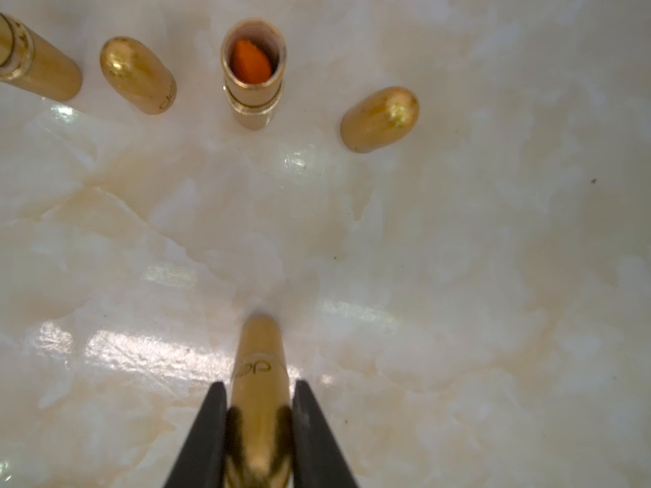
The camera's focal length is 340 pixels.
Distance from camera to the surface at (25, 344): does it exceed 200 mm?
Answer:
Nope
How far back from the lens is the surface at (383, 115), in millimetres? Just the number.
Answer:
111
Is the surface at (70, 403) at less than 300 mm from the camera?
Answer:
Yep
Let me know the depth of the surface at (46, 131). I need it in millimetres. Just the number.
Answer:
117
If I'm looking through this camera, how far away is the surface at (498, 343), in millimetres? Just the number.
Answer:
173
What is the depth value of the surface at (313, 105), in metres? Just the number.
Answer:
0.139
